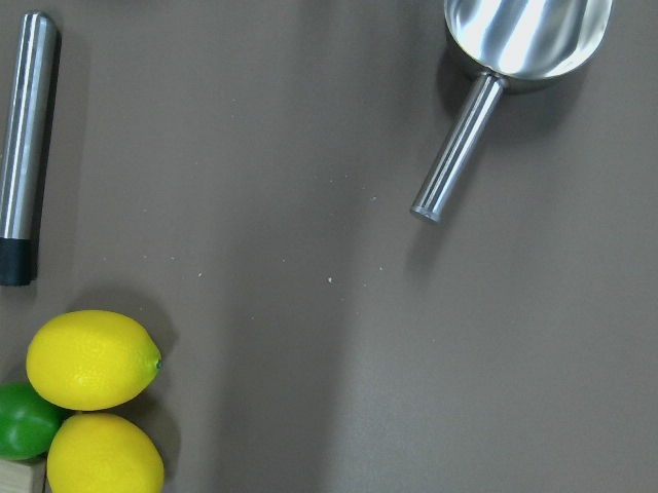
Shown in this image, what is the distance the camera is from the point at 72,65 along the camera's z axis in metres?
0.368

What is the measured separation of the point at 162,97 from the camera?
0.357m

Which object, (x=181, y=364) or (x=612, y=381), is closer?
(x=612, y=381)

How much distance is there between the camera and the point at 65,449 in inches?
12.21

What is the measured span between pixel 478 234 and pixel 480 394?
0.360 ft

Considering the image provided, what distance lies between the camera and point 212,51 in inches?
13.85

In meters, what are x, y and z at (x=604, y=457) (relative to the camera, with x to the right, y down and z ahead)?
(0.182, 0.141, 0.314)

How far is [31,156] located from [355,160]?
24.2 centimetres

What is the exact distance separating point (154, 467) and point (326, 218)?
208mm

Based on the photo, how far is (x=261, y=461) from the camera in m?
0.347

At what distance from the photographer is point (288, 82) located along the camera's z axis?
344mm

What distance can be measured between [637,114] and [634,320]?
0.446 ft

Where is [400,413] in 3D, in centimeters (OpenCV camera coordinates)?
(4.9, 11.8, 33.3)

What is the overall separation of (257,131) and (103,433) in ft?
0.764

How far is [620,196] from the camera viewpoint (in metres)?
0.313

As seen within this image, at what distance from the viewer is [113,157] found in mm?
363

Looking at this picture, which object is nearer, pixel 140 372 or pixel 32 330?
pixel 140 372

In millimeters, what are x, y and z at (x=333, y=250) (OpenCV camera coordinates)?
(2, 4, 339)

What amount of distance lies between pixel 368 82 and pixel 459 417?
242mm

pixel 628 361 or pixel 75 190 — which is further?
pixel 75 190

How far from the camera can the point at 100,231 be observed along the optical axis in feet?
1.195
